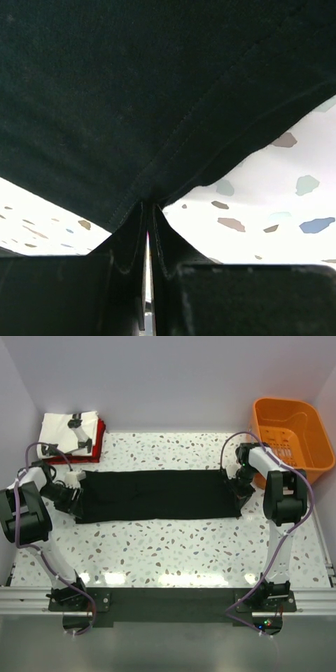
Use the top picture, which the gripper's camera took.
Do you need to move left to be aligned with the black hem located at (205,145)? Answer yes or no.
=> no
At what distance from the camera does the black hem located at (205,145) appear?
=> around 106 millimeters
